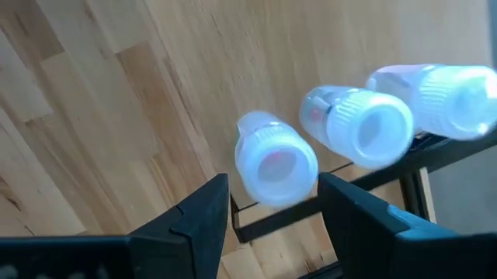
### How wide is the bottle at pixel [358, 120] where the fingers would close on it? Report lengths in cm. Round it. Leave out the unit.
3

